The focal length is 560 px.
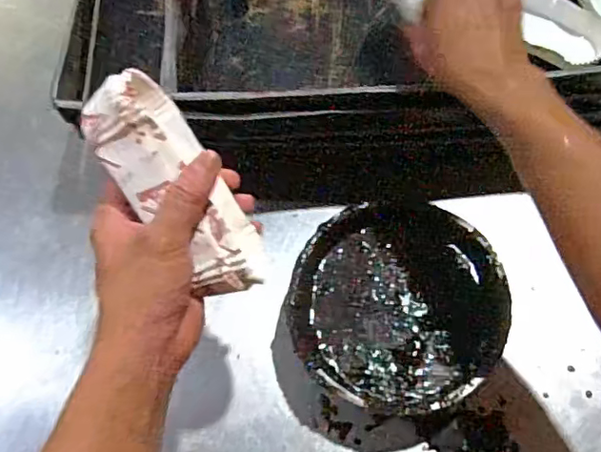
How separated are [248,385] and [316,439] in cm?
8.2

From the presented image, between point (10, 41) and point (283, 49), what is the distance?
35.8 cm

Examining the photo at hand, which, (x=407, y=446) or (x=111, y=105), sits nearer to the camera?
(x=111, y=105)

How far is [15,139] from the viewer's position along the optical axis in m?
0.696

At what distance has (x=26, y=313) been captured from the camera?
61.9cm

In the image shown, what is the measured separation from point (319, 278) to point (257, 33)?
0.271 metres

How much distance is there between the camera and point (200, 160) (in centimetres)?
35.4

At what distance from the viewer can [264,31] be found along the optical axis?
0.610 metres

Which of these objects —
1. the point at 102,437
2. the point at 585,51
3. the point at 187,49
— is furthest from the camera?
the point at 187,49

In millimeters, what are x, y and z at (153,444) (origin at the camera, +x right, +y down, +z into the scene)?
(-80, 124, 350)

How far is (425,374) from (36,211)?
0.439 meters

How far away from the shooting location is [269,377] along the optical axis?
22.03 inches

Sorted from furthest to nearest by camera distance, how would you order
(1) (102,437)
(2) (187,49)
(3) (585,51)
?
(2) (187,49) > (3) (585,51) > (1) (102,437)

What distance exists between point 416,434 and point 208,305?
23.6 centimetres

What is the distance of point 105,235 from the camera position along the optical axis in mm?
370

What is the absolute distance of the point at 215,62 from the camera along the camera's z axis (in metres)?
0.587

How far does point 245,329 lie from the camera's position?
0.577 metres

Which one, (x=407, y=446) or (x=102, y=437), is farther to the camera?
(x=407, y=446)

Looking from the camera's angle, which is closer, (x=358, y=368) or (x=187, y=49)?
(x=358, y=368)

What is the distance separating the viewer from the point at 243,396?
21.92 inches

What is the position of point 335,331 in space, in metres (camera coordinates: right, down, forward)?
(0.036, 0.097, 0.532)

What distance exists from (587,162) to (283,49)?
0.363 metres

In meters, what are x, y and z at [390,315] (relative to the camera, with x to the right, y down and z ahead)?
(0.088, 0.084, 0.534)
